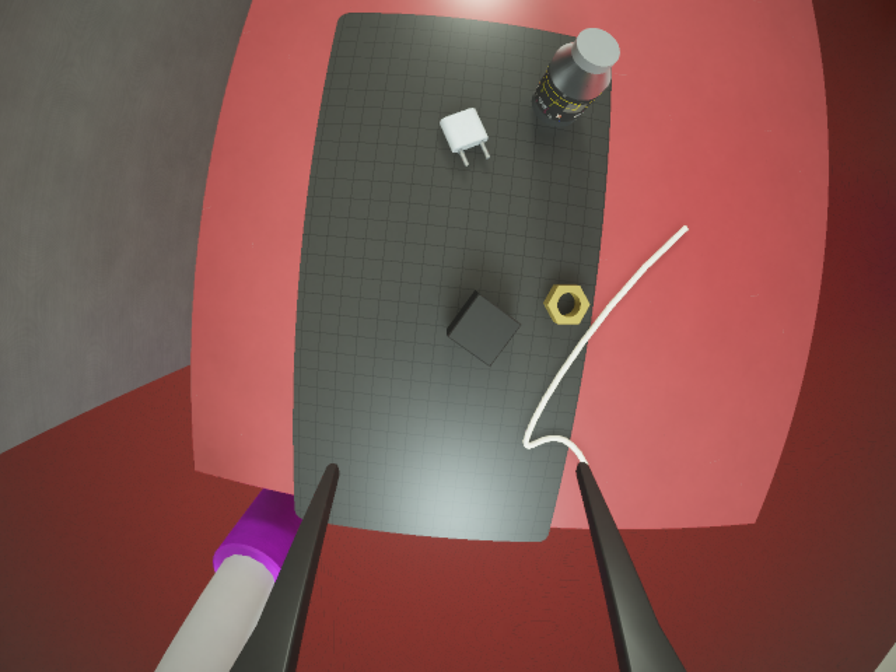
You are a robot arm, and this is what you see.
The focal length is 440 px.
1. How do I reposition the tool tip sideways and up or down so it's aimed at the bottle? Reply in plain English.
Needs 3.2 inches right and 4.9 inches up to point at the bottle.
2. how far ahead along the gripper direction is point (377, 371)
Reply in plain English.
Approx. 8.4 inches.
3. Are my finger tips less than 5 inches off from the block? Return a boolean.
False
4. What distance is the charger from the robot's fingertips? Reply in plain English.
11.3 inches, roughly.
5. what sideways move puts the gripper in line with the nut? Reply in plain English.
About 4.1 inches right, I think.
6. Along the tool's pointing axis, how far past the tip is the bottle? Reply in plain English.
Around 8.5 inches to go.
